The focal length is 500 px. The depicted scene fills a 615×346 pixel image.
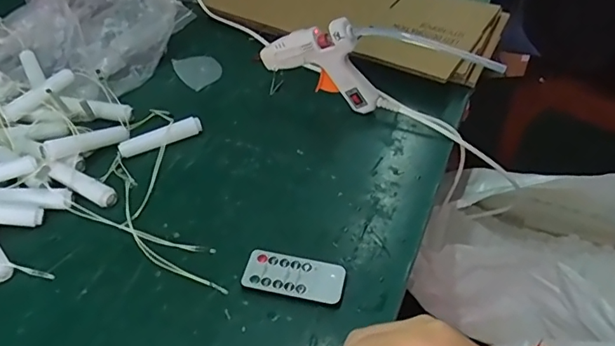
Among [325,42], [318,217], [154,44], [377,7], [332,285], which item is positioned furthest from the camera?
[377,7]

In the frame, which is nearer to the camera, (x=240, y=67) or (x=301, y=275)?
(x=301, y=275)

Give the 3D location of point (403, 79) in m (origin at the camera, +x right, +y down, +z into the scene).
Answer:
(0.121, -0.118, 0.629)

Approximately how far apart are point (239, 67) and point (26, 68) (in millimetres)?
262

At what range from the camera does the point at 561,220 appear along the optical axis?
0.88 metres

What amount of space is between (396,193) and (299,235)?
10.8 centimetres

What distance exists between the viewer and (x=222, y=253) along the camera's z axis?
44.7 cm

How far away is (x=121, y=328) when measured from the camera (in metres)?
0.40

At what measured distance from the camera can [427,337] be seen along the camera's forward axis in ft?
0.92

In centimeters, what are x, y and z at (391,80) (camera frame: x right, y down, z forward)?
(10.8, -11.8, 63.8)

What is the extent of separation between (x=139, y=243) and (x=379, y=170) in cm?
25.1

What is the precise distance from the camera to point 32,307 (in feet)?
1.36

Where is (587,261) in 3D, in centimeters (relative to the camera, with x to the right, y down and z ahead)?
(44.2, 14.0, 78.7)

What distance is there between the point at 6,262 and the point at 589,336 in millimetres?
642

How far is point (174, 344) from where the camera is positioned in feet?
1.27

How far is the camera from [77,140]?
1.696 ft

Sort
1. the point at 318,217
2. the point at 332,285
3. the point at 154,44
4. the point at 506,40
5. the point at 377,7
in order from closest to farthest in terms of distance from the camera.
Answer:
the point at 332,285 → the point at 318,217 → the point at 154,44 → the point at 377,7 → the point at 506,40

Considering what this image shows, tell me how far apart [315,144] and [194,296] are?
226mm

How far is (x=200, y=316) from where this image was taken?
0.40m

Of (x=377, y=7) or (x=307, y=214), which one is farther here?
(x=377, y=7)

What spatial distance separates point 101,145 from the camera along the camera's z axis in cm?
53.4

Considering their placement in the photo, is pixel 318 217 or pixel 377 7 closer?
pixel 318 217

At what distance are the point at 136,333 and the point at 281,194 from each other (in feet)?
0.61
